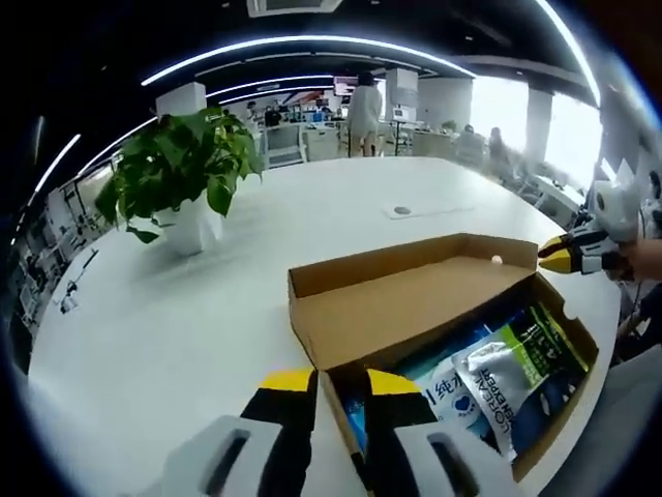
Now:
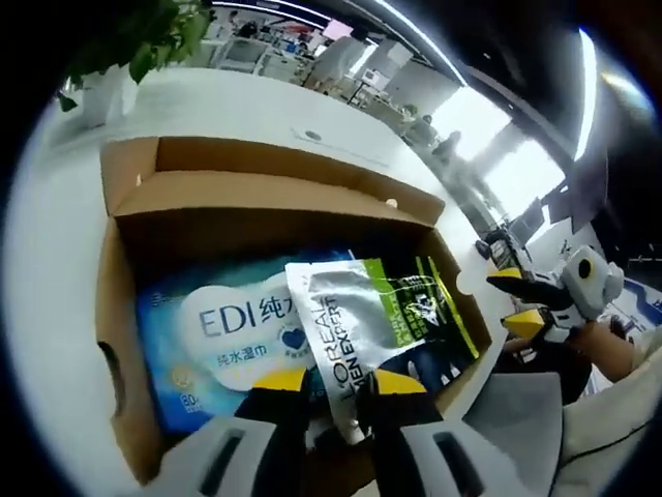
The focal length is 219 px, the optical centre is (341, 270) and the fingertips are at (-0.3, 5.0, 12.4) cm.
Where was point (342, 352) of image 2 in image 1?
[498, 403]
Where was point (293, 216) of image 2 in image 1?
[442, 326]
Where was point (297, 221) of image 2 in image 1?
[445, 326]
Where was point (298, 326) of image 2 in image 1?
[465, 394]
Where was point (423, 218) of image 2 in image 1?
[526, 266]
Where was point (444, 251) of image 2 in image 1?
[549, 289]
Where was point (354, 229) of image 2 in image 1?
[482, 307]
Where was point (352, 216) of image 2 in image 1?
[481, 305]
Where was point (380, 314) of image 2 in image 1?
[517, 367]
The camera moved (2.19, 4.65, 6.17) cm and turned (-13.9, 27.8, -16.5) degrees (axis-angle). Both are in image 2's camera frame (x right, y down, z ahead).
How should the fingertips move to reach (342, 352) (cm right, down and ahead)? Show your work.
In image 1: (498, 403)
Lens distortion: too large to triangulate
Depth by eye ≈ 12.3 cm
Right of the camera ≈ 0.0 cm
Down from the camera ≈ 4.9 cm
Offset = (right, down, depth) - fingertips = (0.0, 4.9, 12.3) - (-0.3, 5.0, 12.4) = (0.3, -0.1, -0.1) cm
Between the fingers? yes
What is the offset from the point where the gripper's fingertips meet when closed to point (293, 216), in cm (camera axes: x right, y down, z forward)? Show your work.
In image 1: (442, 326)
Lens distortion: too large to triangulate
Depth by eye ≈ 13.2 cm
Right of the camera = (x - centre x) · depth / focal length = (293 - 341) · 13.2 / 219 = -2.9 cm
Down from the camera = (y - centre y) · depth / focal length = (216 - 270) · 13.2 / 219 = -3.3 cm
Offset = (right, down, depth) - fingertips = (-2.9, -3.3, 13.2) - (-0.3, 5.0, 12.4) = (-2.6, -8.3, 0.8) cm
Between the fingers? no
